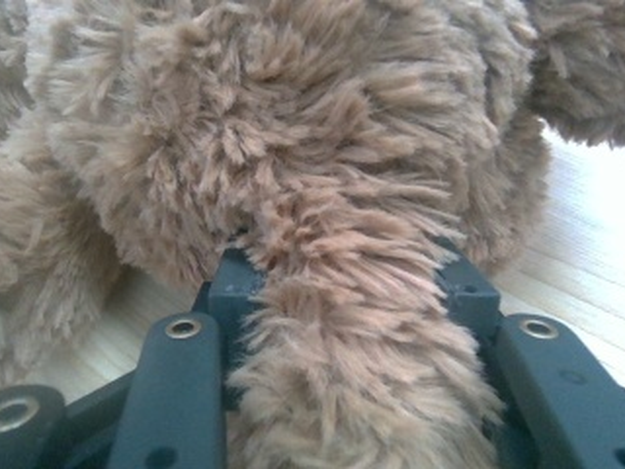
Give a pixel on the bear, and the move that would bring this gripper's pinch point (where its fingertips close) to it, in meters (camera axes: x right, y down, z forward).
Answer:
(354, 323), offset (0.002, 0.008, -0.042)

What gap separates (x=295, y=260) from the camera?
0.077m

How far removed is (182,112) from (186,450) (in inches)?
2.30

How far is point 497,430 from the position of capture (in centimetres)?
6.6

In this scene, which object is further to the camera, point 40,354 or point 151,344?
point 40,354

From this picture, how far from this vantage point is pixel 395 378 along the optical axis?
6.5cm

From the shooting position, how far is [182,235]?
0.287 feet

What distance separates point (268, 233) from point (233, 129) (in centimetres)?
2.0

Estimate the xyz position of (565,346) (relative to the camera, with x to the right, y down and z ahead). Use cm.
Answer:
(4.0, 1.8, 6.8)

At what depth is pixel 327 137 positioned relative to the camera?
77 mm

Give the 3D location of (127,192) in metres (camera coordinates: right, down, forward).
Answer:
(-0.038, -0.009, 0.086)

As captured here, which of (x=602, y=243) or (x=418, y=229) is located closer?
(x=418, y=229)

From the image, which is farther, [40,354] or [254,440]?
[40,354]

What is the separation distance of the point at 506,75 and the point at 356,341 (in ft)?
0.182

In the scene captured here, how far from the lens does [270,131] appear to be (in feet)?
0.255

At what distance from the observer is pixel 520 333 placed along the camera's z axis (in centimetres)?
7.1

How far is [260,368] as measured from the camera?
70mm
